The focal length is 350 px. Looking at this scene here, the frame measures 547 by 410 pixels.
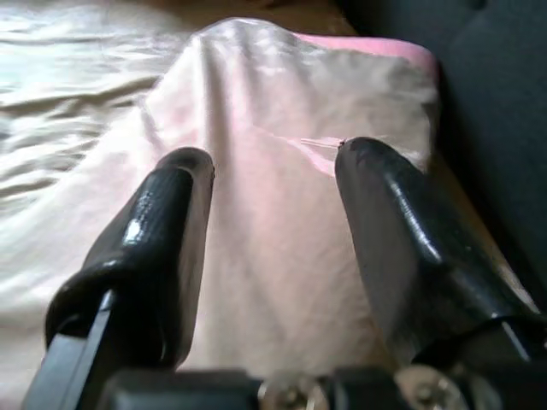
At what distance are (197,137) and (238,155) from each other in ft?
0.187

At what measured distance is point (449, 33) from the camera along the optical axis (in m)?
0.455

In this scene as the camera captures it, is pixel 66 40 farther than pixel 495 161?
Yes

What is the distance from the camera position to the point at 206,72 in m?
0.430

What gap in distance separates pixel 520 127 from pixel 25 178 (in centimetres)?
61.6

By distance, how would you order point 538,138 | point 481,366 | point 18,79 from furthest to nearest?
point 18,79, point 538,138, point 481,366

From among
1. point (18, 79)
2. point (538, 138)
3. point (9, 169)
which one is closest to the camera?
point (538, 138)

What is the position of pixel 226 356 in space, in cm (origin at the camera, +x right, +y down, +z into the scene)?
(-2.8, 9.5, 20.8)

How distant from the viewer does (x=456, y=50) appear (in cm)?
44.4

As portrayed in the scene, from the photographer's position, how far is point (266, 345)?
215 mm

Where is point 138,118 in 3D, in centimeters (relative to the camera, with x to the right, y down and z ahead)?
(-15.5, -9.4, 39.3)

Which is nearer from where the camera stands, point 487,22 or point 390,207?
point 390,207

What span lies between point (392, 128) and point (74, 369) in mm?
352

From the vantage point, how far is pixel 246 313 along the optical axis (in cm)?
22.8

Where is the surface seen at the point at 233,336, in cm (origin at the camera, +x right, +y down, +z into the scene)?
(-2.5, 8.6, 21.7)

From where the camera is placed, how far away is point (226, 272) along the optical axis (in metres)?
0.248

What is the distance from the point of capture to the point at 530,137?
0.358 metres

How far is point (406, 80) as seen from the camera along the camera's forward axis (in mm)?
402

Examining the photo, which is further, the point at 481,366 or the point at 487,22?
the point at 487,22

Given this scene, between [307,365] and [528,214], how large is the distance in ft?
1.026

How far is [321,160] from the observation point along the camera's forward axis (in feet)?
1.071

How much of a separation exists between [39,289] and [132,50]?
541mm

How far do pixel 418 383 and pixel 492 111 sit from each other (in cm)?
44.0
